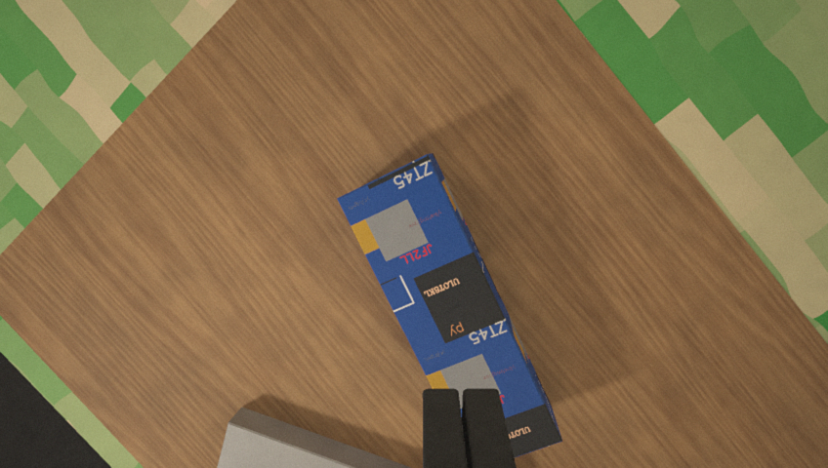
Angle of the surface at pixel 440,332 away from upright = 90 deg
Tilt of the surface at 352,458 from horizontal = 90 deg
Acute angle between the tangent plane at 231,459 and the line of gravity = 90 deg
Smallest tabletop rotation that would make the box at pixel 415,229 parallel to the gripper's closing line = 65 deg
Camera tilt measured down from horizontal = 78 deg
